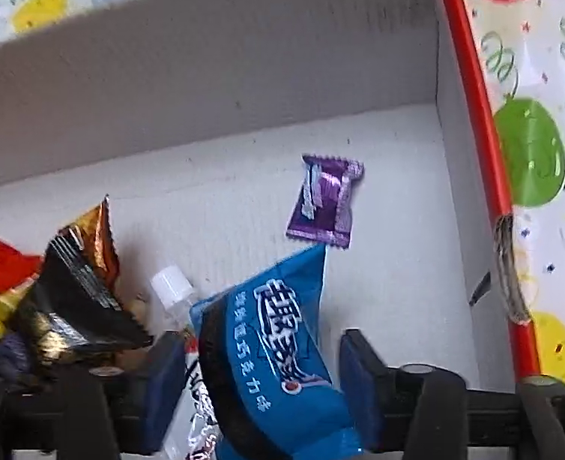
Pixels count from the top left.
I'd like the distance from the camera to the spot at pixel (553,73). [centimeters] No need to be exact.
In camera coordinates, the spot at pixel (553,73) has a depth of 25cm.
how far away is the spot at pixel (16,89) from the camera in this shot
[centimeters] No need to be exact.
By my estimate, the spot at pixel (16,89) is 22cm from the camera.
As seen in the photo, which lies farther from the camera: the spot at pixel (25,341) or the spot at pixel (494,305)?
In this photo, of the spot at pixel (25,341) and the spot at pixel (494,305), the more distant one is the spot at pixel (25,341).
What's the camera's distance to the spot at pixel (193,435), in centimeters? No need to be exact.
The distance from the camera to the spot at pixel (193,435) is 21cm.
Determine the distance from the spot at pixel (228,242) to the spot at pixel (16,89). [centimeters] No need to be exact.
Between the spot at pixel (228,242) and the spot at pixel (16,89), the distance is 12cm.
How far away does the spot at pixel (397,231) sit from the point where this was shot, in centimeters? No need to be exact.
Looking through the camera, the spot at pixel (397,231) is about 25cm away.
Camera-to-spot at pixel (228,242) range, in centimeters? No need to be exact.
The camera's distance to the spot at pixel (228,242) comes out to 27cm.
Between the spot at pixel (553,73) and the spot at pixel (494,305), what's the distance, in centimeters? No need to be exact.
Measured in 3D, the distance from the spot at pixel (553,73) to the spot at pixel (494,305) is 15cm.
